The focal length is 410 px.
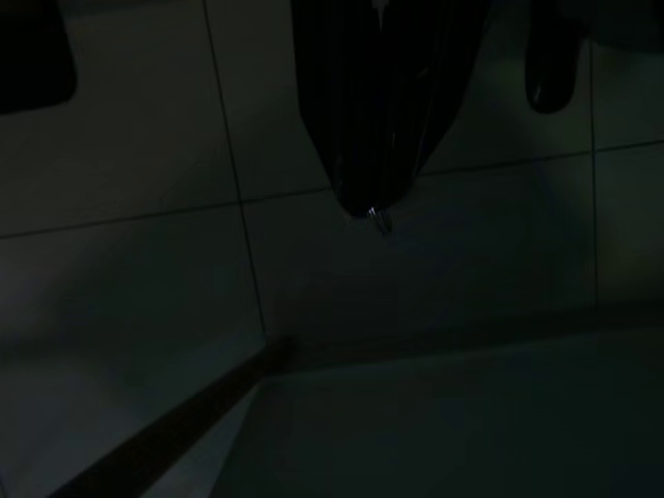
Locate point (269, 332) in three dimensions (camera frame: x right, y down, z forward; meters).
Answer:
(-0.117, 0.139, 0.752)

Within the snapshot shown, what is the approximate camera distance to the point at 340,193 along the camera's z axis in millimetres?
93

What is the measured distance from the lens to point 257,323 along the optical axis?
749 mm

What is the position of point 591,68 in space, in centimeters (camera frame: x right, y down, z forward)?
(40.1, -29.1, 63.4)

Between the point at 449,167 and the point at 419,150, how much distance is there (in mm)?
628

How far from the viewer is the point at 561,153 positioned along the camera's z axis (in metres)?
0.663

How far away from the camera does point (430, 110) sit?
76 mm

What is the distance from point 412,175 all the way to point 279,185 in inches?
24.78

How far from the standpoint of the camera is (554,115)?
0.650 meters

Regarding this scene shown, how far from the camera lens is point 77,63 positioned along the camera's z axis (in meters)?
0.667

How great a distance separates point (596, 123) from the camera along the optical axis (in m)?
0.652

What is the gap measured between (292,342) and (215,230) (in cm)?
24.5

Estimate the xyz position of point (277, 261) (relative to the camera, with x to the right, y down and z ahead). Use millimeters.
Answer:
(-98, 10, 724)

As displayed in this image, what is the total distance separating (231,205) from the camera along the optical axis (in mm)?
706

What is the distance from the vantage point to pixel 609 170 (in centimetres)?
66.9

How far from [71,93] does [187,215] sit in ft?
0.899

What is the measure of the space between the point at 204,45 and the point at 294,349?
21.23 inches

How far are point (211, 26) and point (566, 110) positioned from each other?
0.580 meters
